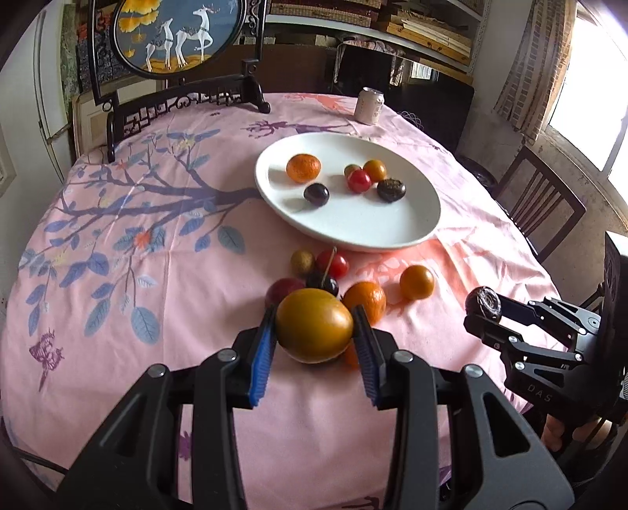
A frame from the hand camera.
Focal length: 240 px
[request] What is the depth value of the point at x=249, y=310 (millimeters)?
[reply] 203 millimeters
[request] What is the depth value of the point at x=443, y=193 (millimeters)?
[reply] 371 millimeters
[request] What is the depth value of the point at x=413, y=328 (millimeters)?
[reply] 213 millimeters
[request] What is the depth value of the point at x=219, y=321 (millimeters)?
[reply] 191 millimeters
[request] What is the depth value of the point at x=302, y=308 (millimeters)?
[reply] 107 millimeters
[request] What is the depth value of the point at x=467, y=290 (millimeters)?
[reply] 249 millimeters
